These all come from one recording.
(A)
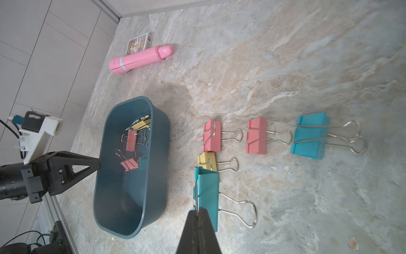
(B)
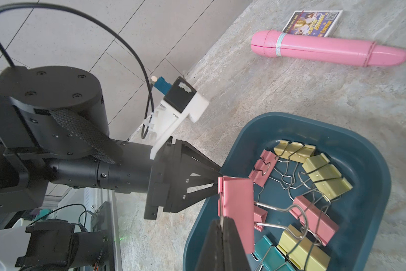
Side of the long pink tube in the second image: right.
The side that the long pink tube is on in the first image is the left.
